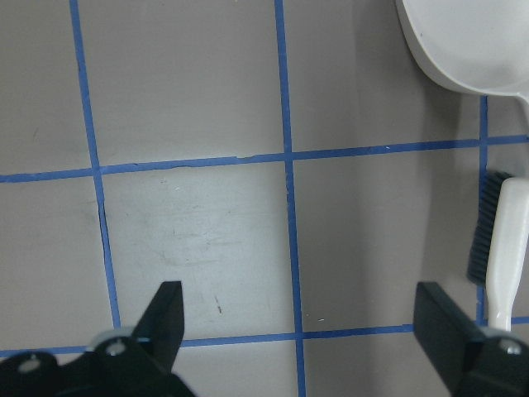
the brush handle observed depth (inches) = 16.9
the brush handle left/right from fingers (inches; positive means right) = +9.8
